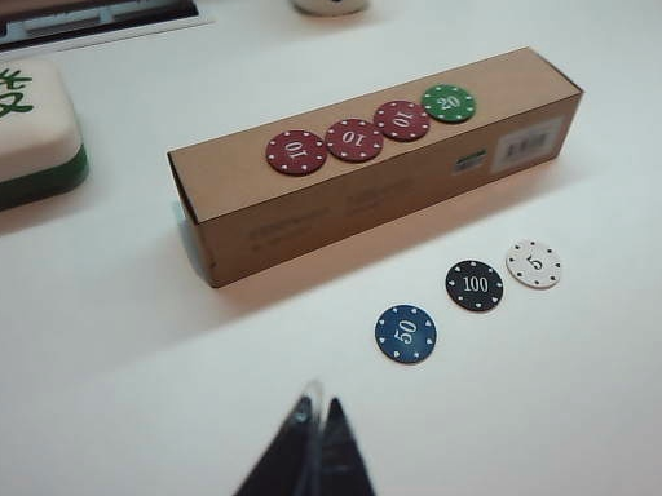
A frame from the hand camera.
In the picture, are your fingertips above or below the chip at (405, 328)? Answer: below
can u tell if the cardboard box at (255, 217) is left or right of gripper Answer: left
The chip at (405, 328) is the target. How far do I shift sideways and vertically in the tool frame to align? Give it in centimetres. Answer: right by 2.7, down by 18.2
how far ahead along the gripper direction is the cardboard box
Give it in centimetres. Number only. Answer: 23.8
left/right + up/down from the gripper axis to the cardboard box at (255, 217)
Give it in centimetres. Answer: left by 6.5, down by 10.9
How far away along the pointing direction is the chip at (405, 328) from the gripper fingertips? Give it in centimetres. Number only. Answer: 22.1
